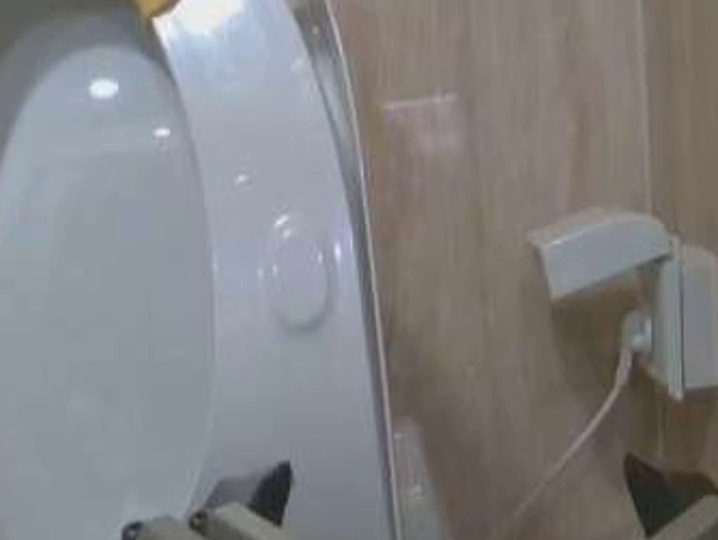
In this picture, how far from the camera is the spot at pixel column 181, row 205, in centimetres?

45.5 centimetres

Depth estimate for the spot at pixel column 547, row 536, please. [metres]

0.671 metres

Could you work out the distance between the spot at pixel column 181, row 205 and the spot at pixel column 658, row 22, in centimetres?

48.4 centimetres

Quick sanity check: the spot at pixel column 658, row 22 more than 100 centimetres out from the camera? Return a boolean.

false

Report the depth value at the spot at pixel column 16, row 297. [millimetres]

459 millimetres

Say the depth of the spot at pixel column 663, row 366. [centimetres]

60.3 centimetres

